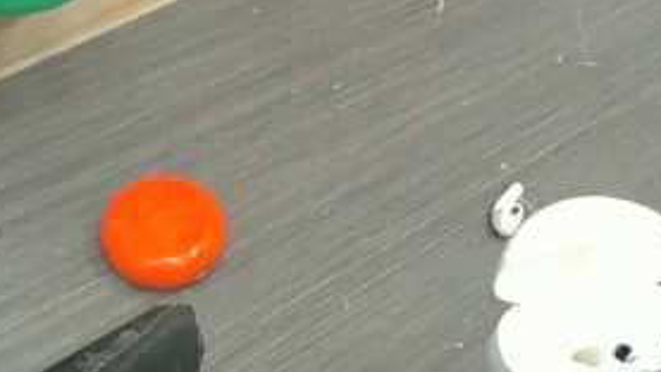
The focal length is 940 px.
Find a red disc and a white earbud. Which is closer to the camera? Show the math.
Red disc: pixel (165, 225), depth ≈ 37.9 cm
White earbud: pixel (509, 201), depth ≈ 44.2 cm
Compare the depths: 37.9 < 44.2
Answer: red disc
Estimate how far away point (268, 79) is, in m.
0.459
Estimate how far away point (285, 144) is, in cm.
43.9
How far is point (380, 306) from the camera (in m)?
0.402
